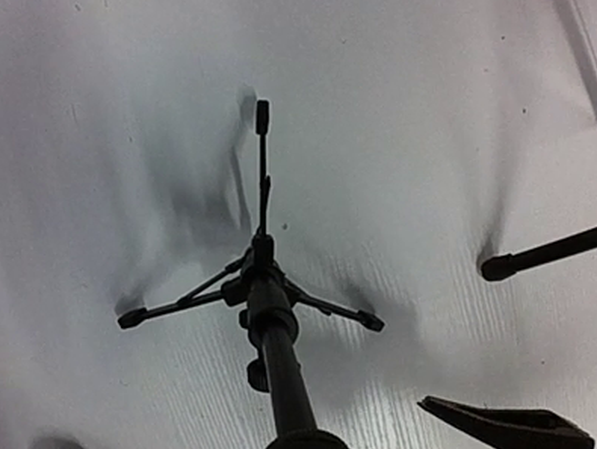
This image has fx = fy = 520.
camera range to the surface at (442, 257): 374 mm
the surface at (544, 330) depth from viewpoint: 388 mm
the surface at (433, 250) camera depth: 373 mm
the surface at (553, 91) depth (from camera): 386 mm
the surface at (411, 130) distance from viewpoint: 368 mm
